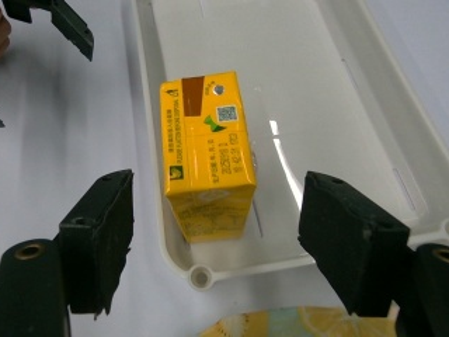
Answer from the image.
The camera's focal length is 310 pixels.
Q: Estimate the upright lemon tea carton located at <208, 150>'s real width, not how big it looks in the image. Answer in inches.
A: Approximately 1.6 in
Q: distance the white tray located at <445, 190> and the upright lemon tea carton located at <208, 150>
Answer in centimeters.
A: Approximately 18.5 cm
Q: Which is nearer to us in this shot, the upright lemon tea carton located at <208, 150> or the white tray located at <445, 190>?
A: The upright lemon tea carton
